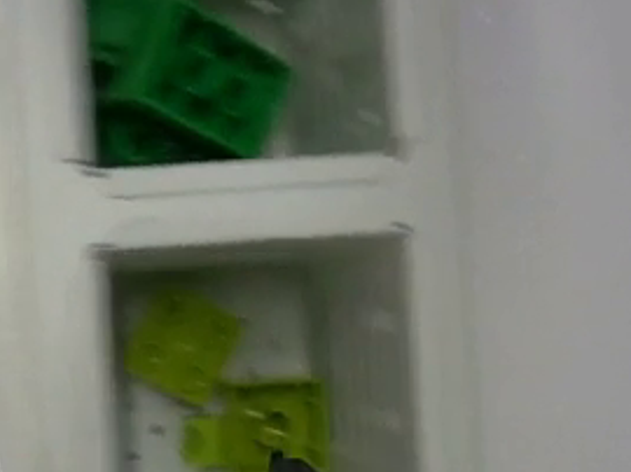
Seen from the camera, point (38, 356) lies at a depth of 20.2 cm.
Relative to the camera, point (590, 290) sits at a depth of 37.9 cm.
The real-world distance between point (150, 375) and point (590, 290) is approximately 18.2 cm.
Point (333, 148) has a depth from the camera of 28.4 cm.
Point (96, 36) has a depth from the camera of 28.2 cm.
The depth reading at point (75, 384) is 20.3 cm.
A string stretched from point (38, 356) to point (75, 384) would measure 1.1 cm.
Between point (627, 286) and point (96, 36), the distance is 22.9 cm.
